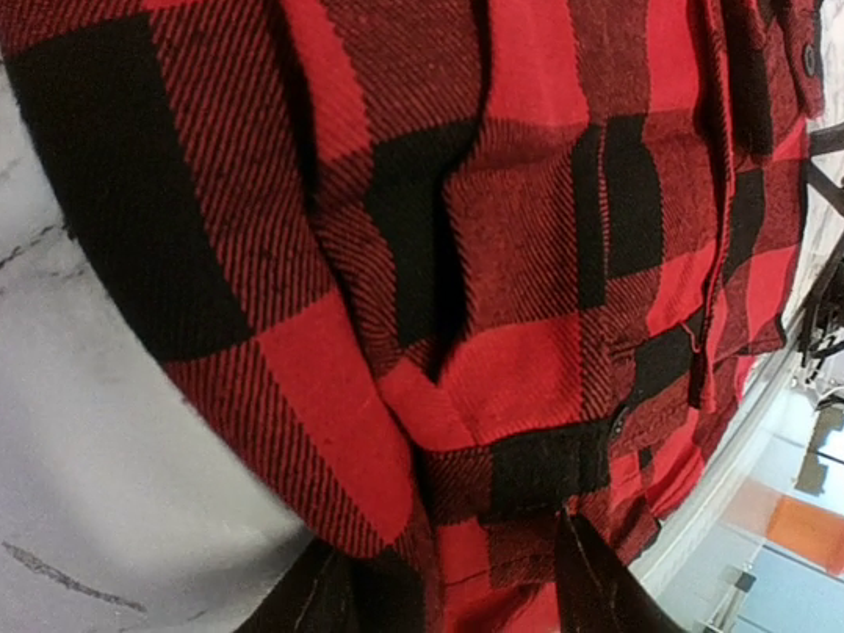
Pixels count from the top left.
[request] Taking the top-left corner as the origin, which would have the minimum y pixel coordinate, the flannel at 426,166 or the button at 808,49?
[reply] The button.
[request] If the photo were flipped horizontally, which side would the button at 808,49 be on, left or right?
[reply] Left.
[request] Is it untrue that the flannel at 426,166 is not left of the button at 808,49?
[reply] Yes.
